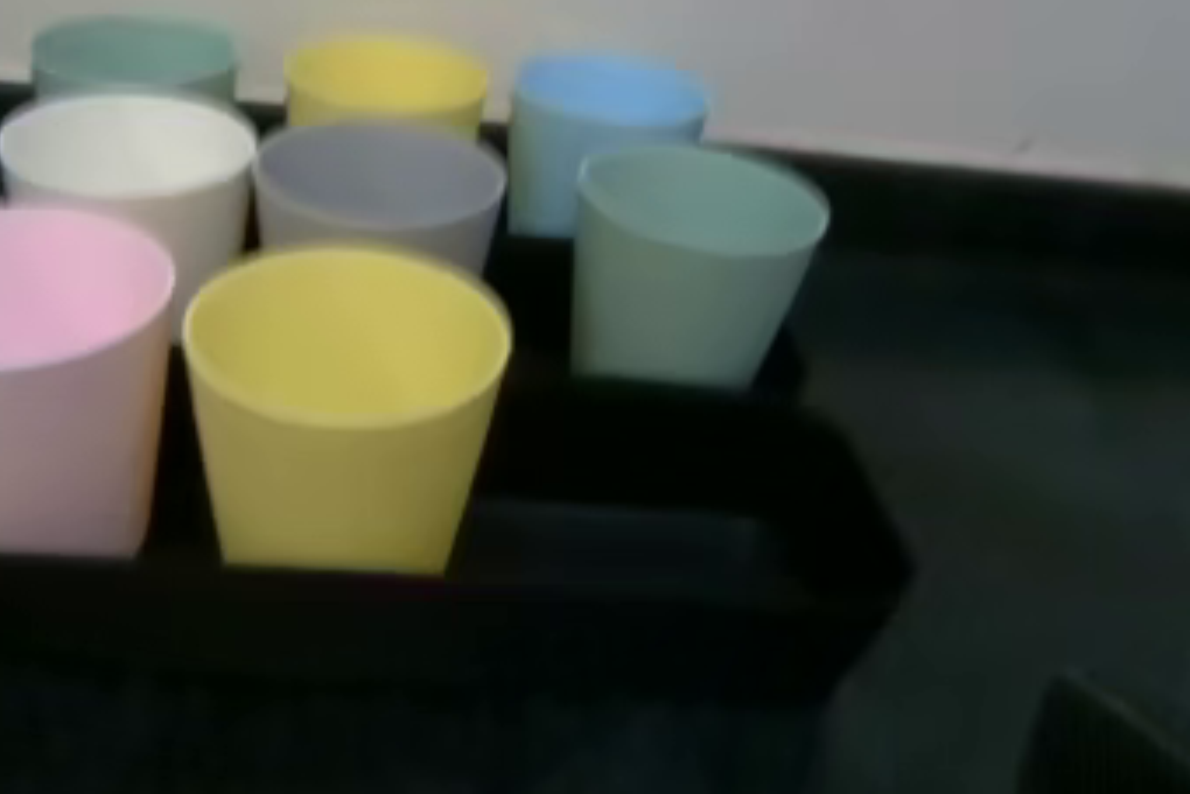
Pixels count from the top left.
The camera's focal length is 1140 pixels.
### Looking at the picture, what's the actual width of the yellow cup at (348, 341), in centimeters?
7 cm

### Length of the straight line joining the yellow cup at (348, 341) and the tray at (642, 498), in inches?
5 in

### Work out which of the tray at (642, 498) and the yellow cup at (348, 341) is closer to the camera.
The yellow cup

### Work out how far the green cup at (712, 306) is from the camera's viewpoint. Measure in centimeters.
34 cm

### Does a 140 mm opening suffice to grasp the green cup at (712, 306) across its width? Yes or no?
Yes

